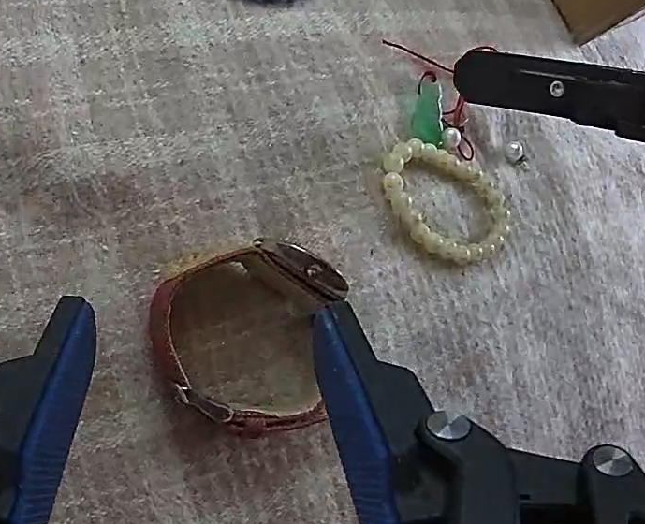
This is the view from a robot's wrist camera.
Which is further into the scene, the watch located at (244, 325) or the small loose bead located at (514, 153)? The small loose bead
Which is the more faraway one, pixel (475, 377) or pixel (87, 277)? Pixel (475, 377)
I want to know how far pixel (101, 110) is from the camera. 162 mm
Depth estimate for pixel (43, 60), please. 154 mm
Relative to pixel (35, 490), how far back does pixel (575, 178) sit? 218 mm
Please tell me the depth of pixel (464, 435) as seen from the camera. 79 mm
